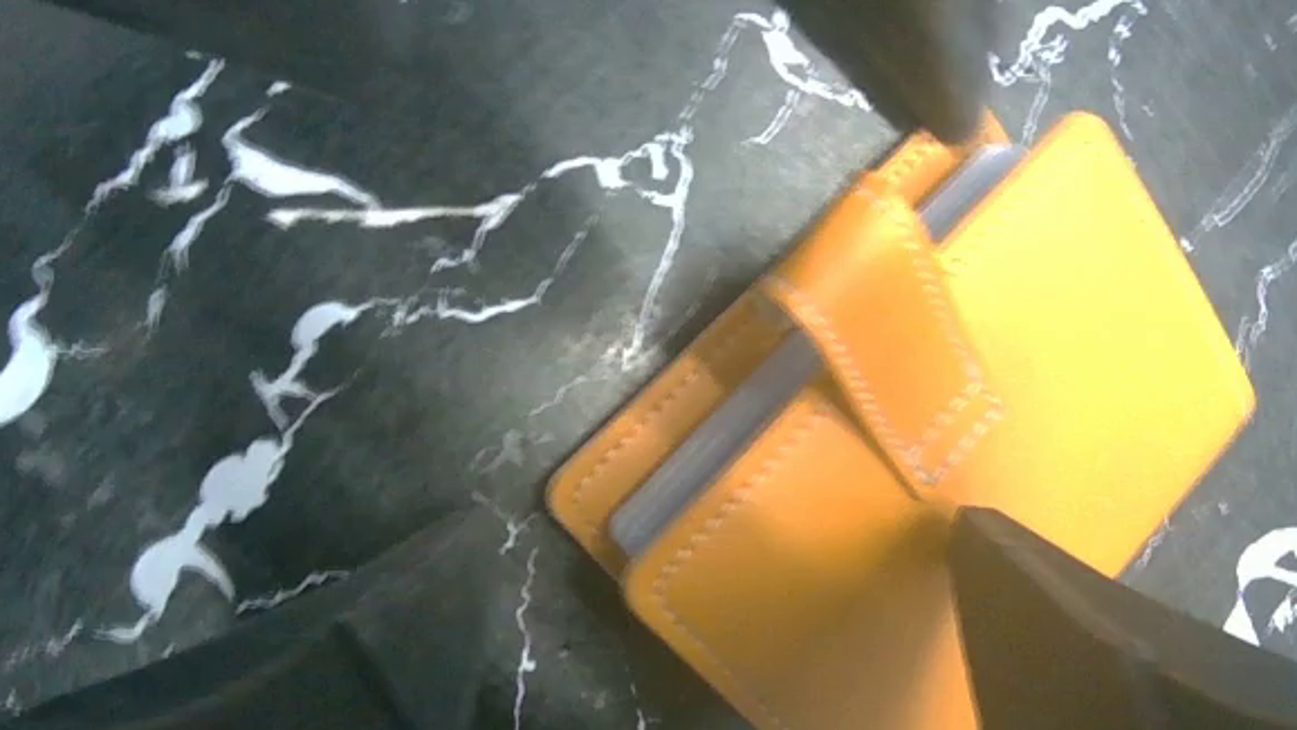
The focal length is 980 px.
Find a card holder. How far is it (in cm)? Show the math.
Position in the image: (1028, 391)
Edge pixels: (702, 675), (1159, 218)
Size in the image = √((1159 - 702)² + (675 - 218)²) = 646 px
Actual size ≈ 10.3 cm
Distance from the camera = focal length × actual size / size in the image = 980 × 10.3 / 646 = 15.6 cm
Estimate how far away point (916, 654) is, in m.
0.15
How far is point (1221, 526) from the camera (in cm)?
19.5
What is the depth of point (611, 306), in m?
0.16
